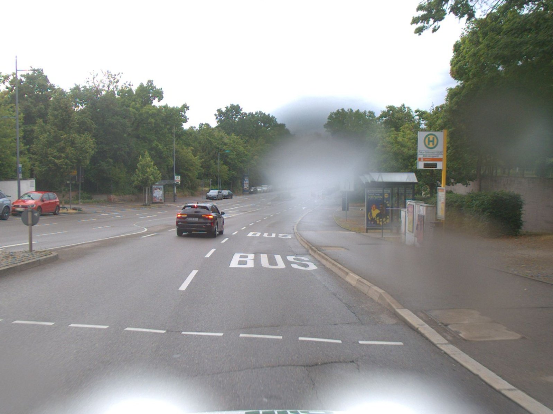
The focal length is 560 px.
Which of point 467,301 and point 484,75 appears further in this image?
point 484,75

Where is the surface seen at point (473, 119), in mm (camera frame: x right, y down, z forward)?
(7305, -3086, 20927)

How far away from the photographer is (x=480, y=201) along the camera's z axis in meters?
22.5

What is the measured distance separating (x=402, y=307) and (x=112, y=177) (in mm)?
64948

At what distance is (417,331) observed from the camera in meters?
6.94

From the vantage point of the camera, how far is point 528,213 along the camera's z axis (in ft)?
87.4

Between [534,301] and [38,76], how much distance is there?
61600 millimetres

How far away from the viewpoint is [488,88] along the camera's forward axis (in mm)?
19513

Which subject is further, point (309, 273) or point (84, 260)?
point (84, 260)

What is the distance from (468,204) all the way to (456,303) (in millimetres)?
17324

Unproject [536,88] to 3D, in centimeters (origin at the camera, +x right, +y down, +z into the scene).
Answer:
(776, -340, 1691)

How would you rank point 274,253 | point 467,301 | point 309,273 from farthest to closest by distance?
point 274,253, point 309,273, point 467,301

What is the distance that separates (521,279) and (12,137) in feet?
143

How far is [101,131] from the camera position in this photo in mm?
68652

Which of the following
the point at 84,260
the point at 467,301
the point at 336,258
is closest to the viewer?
the point at 467,301

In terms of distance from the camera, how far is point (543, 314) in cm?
743

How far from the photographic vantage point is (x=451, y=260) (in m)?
13.8

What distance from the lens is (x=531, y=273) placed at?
11.2m

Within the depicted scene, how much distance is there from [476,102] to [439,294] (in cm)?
1654

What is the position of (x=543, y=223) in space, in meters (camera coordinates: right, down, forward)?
(11.84, 0.70, 25.12)

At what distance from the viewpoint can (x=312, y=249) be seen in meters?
18.8

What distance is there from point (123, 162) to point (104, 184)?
383cm
